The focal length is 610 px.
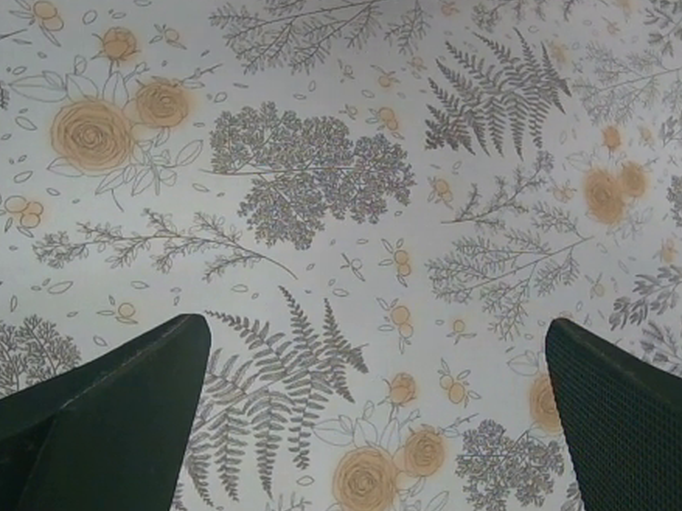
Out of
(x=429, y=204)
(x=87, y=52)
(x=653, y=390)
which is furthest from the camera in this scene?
(x=429, y=204)

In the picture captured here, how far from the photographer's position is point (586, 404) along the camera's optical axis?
0.116 m

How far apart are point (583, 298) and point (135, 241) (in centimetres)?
30.8

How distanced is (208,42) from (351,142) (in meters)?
0.102

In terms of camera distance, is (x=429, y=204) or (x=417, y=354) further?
(x=429, y=204)

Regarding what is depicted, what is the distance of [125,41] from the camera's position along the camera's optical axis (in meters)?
0.340

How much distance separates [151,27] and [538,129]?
0.279 meters

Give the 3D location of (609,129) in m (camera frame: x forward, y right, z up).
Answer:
(0.487, 0.221, 0.103)

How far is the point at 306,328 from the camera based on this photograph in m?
0.346

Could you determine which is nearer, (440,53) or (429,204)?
(429,204)

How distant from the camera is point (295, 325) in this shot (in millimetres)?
344

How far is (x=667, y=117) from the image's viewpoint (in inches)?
20.60

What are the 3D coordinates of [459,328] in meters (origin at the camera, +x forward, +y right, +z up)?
(0.387, 0.076, -0.047)

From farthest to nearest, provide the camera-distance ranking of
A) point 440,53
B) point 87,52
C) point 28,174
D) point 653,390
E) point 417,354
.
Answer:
point 440,53
point 417,354
point 87,52
point 28,174
point 653,390

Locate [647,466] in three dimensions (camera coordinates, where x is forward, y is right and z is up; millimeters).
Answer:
(89, 47, -32)

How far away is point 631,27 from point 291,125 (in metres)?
0.356

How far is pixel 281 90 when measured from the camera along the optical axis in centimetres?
37.2

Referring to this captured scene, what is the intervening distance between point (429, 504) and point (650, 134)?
1.195 feet

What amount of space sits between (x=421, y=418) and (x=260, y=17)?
0.862 ft

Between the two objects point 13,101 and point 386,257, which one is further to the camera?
point 386,257

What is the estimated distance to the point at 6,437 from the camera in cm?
7.7

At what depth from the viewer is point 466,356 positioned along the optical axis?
38.4cm

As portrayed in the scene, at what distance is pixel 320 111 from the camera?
380 mm
